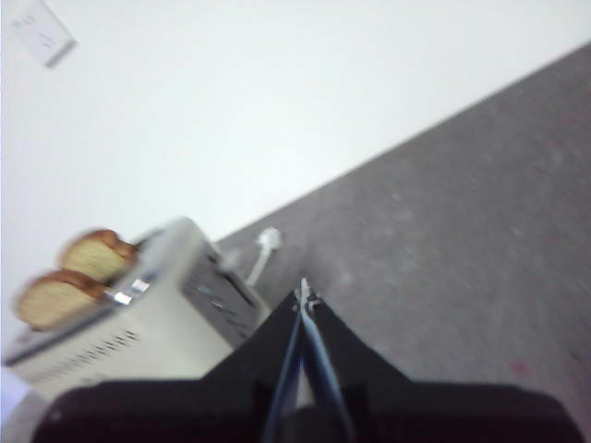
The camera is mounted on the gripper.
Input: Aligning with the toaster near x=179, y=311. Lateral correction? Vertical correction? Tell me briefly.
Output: Shift it 11.6 cm left and 15.1 cm down.
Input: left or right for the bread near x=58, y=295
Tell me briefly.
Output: My answer: left.
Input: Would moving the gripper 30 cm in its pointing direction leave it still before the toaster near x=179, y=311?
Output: Nope
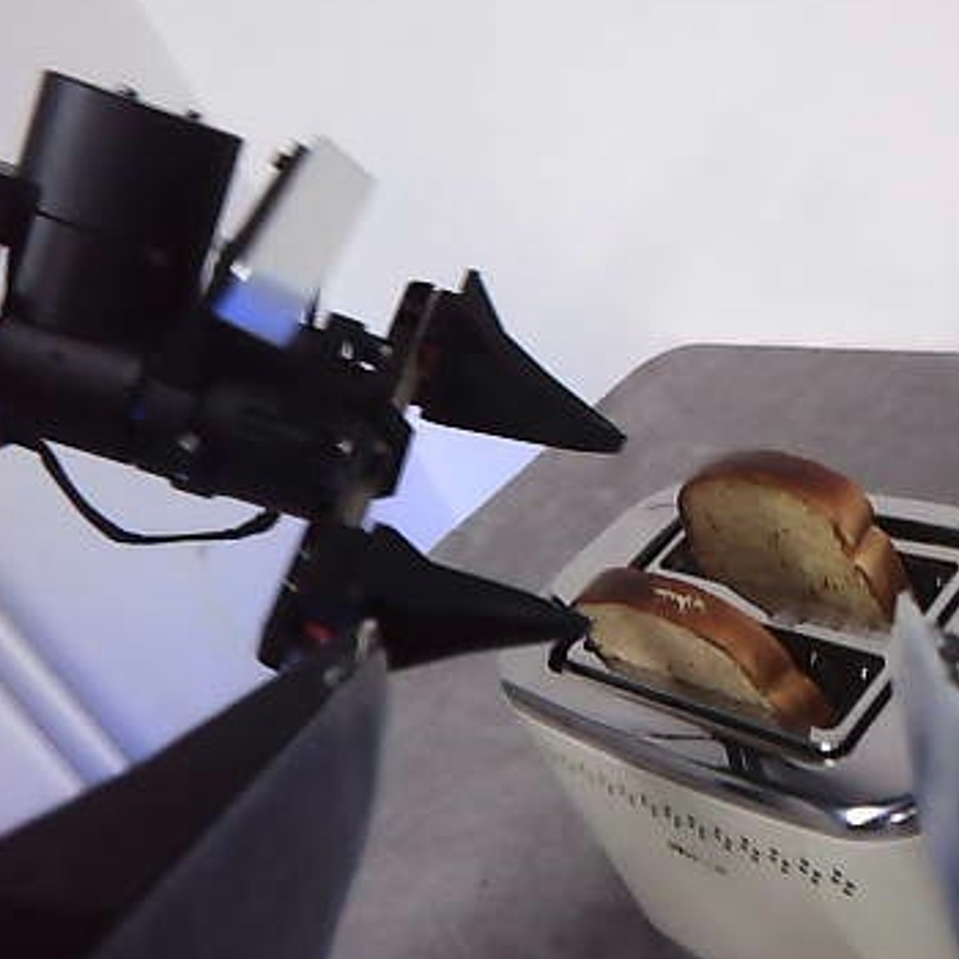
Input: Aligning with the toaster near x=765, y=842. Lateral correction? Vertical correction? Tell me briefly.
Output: Shift it 4.2 cm right and 22.5 cm down.
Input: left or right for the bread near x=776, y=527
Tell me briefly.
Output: My answer: right.
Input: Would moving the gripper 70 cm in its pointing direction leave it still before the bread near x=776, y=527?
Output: Nope
